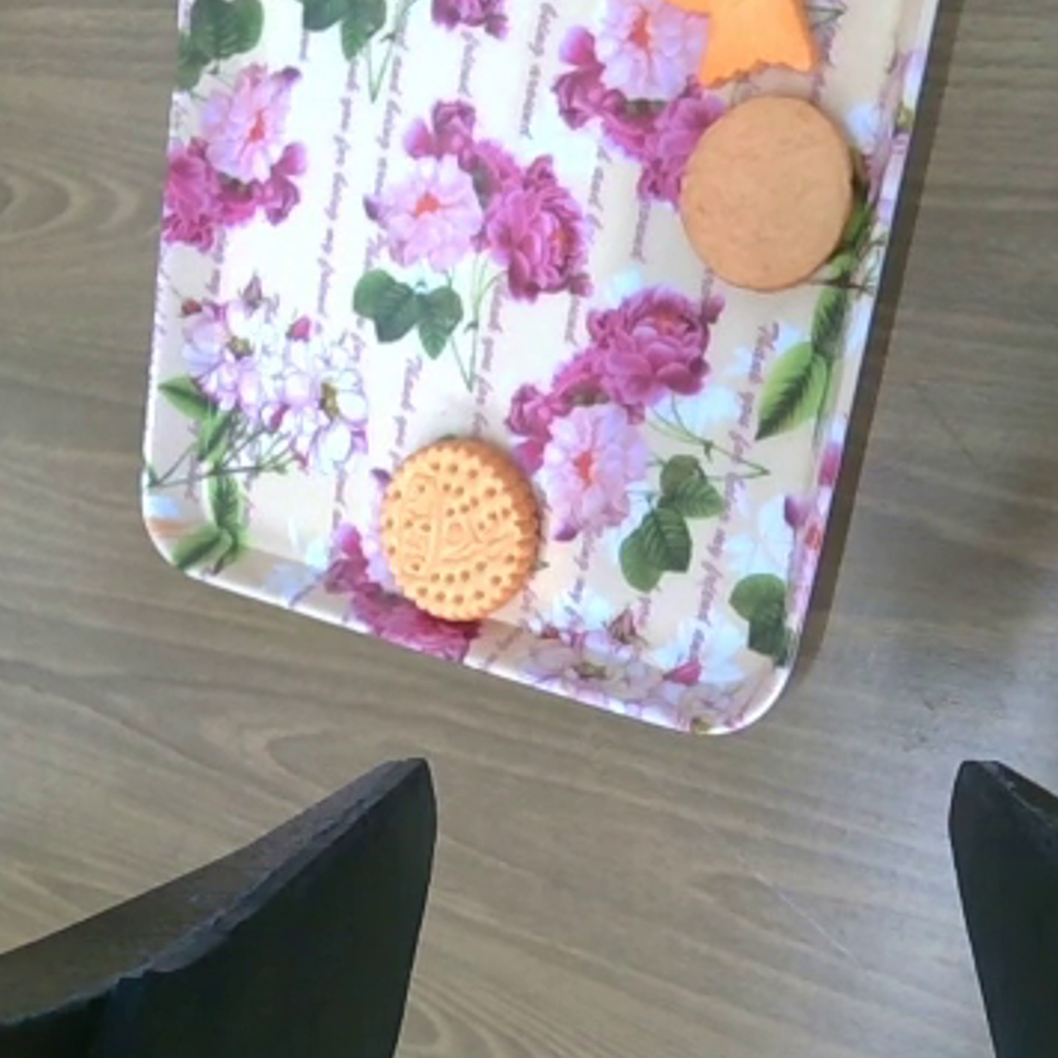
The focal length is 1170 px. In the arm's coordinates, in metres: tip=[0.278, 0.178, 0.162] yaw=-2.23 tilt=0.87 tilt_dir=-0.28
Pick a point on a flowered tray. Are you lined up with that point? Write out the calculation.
Flowered tray: at (435, 132)
Spot straight below the gripper: (932, 665)
Offset right in the image ≈ -0.131 m
Offset up in the image ≈ 0.140 m
Image right, in the arm's axes = (cos(yaw), sin(yaw)) = (cos(-2.23), sin(-2.23)) = (-0.612, -0.790)
Image up, in the arm's axes = (-sin(yaw), cos(yaw)) = (0.790, -0.612)
Move = offset right × image right + offset up × image up = -0.131 × (-0.612, -0.790) + 0.140 × (0.790, -0.612) = (0.191, 0.018) m
New position = tip + move = (0.278, 0.178) + (0.191, 0.018) = (0.469, 0.196) m
Distance to move = √(0.191² + 0.018²) = 0.192 m
Lined up (within 0.02 m)? 0.192 ≥ 0.02, so no
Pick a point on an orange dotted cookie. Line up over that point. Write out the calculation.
Orange dotted cookie: at (462, 512)
Spot straight below the gripper: (932, 665)
Offset right in the image ≈ -0.122 m
Offset up in the image ≈ 0.038 m
Image right, in the arm's axes = (cos(yaw), sin(yaw)) = (cos(-2.23), sin(-2.23)) = (-0.612, -0.790)
Image up, in the arm's axes = (-sin(yaw), cos(yaw)) = (0.790, -0.612)
Move = offset right × image right + offset up × image up = -0.122 × (-0.612, -0.790) + 0.038 × (0.790, -0.612) = (0.105, 0.073) m
New position = tip + move = (0.278, 0.178) + (0.105, 0.073) = (0.383, 0.251) m
Distance to move = √(0.105² + 0.073²) = 0.128 m
Lined up already (within 0.02 m)? 0.128 ≥ 0.02, so no
